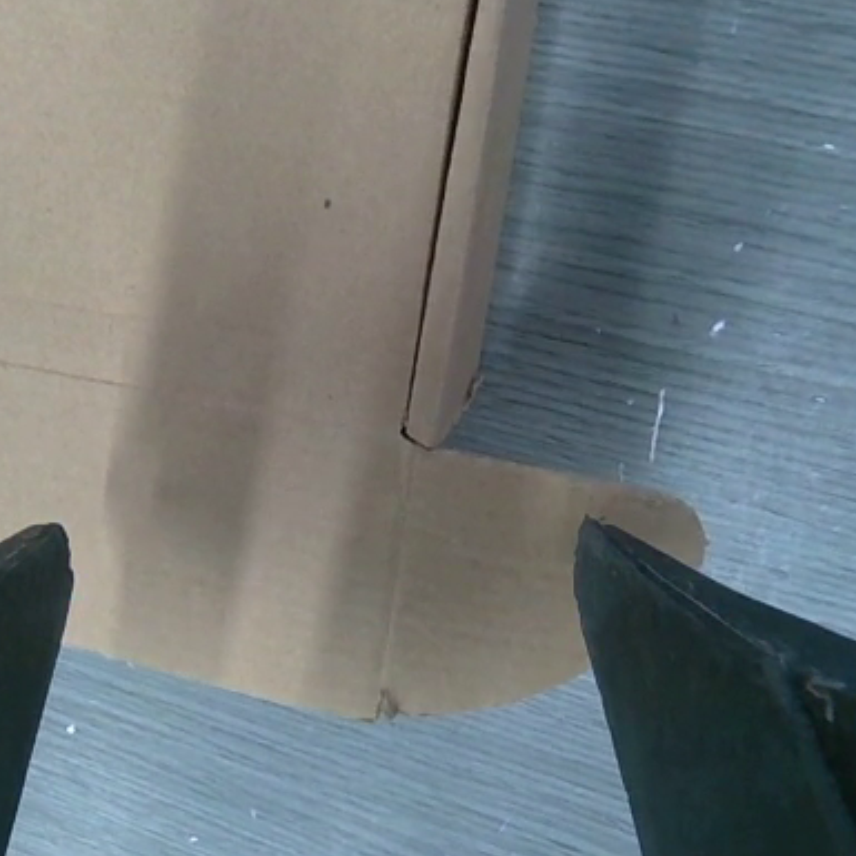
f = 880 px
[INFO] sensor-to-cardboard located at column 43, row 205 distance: 6.2 in
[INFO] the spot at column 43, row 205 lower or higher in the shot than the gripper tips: higher
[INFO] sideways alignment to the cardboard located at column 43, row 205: left: 1.9 in
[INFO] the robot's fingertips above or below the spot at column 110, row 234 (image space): below
